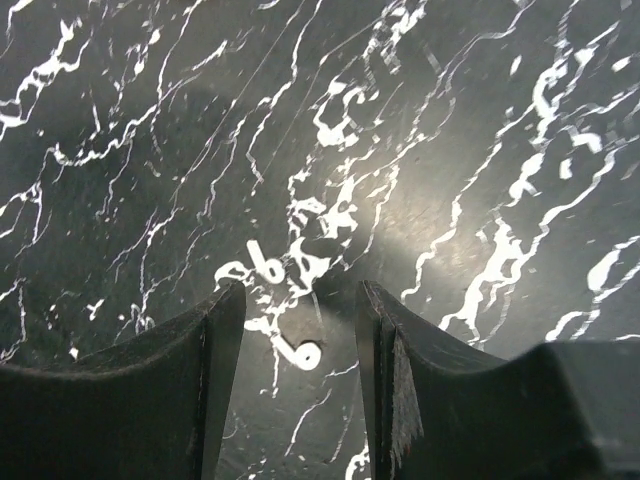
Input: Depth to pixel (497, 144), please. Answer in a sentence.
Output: Along the camera's viewing axis, pixel (497, 144) is 9.3 inches out.
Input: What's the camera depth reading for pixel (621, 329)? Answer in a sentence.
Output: The depth of pixel (621, 329) is 9.1 inches.
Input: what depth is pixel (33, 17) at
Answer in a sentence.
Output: The z-distance from the camera to pixel (33, 17) is 10.4 inches.
